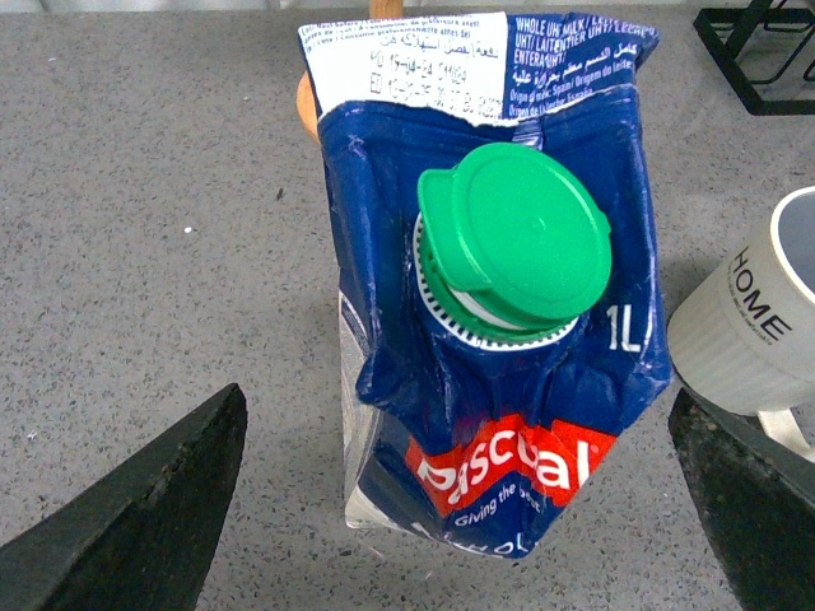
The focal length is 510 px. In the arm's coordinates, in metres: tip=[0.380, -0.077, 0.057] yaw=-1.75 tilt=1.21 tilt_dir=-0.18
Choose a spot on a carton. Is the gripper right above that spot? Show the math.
Carton: at (511, 320)
Spot straight below the gripper: (457, 405)
Error right in the picture ≈ 0.004 m
Error up in the picture ≈ -0.004 m
Picture right, in the arm's axes = (cos(yaw), sin(yaw)) = (cos(-1.75), sin(-1.75)) = (-0.178, -0.984)
Picture up, in the arm's axes = (-sin(yaw), cos(yaw)) = (0.984, -0.178)
Move = error right × picture right + error up × picture up = 0.004 × (-0.178, -0.984) + (-0.004) × (0.984, -0.178) = (-0.005, -0.003) m
Goal = tip + move = (0.380, -0.077) + (-0.005, -0.003) = (0.375, -0.080) m
Length of the move = √((-0.005)² + (-0.003)²) = 0.006 m
Lined up (within 0.02 m)? 0.006 < 0.02, so yes
